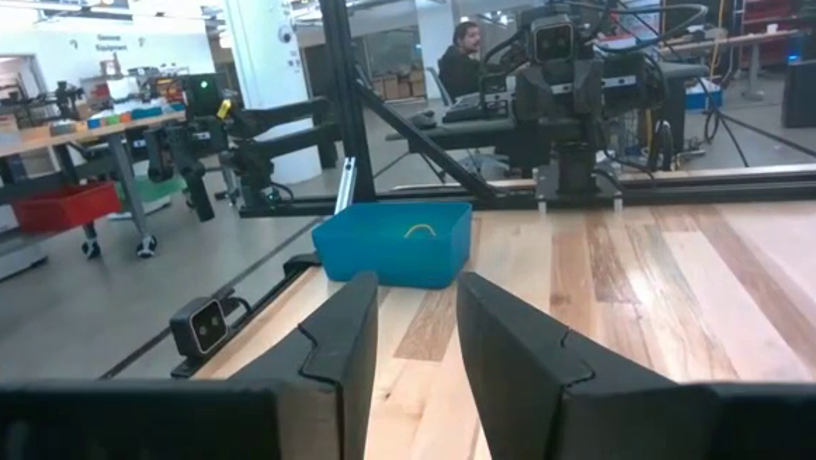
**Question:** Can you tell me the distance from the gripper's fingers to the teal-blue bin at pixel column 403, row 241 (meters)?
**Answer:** 0.410 m.

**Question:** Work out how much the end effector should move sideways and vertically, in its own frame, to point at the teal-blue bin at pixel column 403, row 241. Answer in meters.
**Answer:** Right by 0.019 m, down by 0.160 m.

